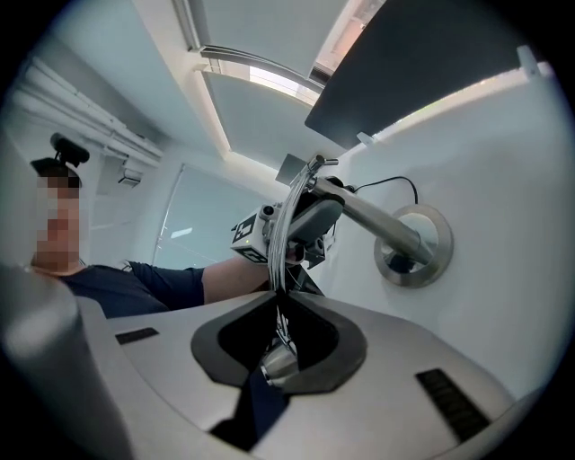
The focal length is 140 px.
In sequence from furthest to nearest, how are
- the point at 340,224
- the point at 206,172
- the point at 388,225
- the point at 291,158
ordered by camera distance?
the point at 206,172, the point at 291,158, the point at 340,224, the point at 388,225

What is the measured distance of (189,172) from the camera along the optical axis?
1609 mm

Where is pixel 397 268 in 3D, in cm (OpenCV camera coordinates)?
(19.4, 7.1, 19.5)

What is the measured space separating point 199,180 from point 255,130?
1175mm

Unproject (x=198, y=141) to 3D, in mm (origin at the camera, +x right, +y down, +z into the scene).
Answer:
(-1021, -993, 1237)

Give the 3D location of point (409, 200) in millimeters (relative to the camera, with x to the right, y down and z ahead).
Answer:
(268, -60, 236)

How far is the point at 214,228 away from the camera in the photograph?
183.1cm

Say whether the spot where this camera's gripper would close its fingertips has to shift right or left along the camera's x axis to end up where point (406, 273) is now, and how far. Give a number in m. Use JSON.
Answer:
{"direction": "right", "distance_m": 0.209}

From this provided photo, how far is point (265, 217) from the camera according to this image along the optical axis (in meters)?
0.206

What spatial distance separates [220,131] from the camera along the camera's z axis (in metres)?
1.126

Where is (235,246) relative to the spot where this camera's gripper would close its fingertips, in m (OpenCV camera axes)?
(-0.073, -0.024, 0.097)

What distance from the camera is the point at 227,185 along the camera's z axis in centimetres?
176.6

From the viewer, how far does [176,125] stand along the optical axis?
93.1 centimetres

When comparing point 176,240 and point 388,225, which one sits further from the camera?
point 176,240

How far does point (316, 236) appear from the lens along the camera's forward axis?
6.42 inches

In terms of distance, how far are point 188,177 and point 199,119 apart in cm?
113.9

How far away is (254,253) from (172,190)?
2224 mm

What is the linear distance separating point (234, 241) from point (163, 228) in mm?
2301

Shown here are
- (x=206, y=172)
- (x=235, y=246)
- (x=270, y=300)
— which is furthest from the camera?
(x=206, y=172)

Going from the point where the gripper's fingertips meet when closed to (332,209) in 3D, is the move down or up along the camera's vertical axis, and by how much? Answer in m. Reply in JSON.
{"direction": "up", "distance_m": 0.072}

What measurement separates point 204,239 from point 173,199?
0.749m

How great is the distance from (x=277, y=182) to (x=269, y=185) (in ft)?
0.364

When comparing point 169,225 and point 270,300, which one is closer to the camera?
point 270,300

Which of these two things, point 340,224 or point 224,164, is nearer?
point 340,224

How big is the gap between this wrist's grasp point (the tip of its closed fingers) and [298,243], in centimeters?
7.9

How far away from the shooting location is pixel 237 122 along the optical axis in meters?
0.943

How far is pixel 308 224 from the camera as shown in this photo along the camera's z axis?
0.150 meters
